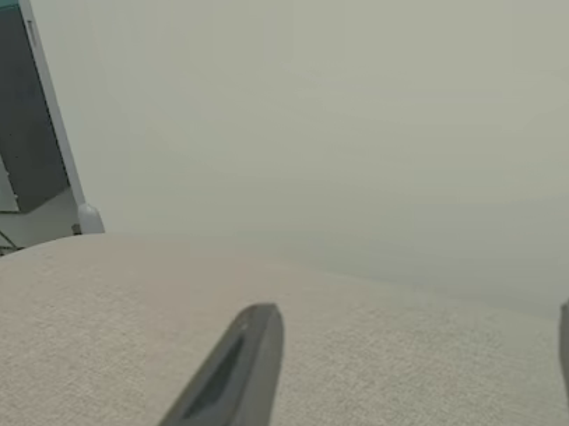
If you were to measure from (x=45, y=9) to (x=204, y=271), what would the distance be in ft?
2.011

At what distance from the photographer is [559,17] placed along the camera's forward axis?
61.0cm

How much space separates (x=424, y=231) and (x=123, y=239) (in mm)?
325

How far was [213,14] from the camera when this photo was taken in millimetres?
854

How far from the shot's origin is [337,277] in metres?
0.540

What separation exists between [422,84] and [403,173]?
10.5 centimetres

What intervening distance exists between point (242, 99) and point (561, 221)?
412 mm

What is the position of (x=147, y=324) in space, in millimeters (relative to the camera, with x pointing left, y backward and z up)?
(89, -478, -75)

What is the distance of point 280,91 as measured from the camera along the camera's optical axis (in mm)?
836

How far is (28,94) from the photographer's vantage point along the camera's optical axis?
6.367 feet

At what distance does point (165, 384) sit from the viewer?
0.403m

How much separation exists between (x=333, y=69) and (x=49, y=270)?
0.363 m

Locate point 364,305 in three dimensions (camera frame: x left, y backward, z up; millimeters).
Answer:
(-55, -485, -65)

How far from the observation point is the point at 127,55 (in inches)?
37.98

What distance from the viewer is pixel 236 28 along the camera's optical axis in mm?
842

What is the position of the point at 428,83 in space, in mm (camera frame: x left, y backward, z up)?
(-149, -717, 136)

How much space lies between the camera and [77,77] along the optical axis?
3.410ft
